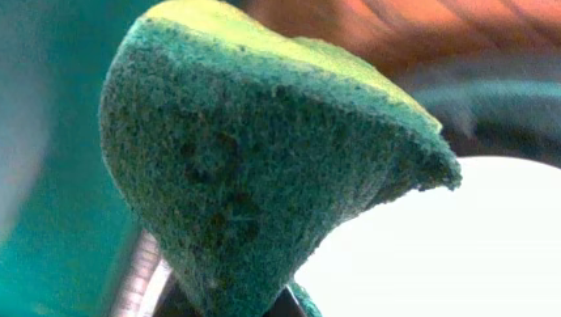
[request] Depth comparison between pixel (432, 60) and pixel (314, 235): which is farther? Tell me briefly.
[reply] Farther: pixel (432, 60)
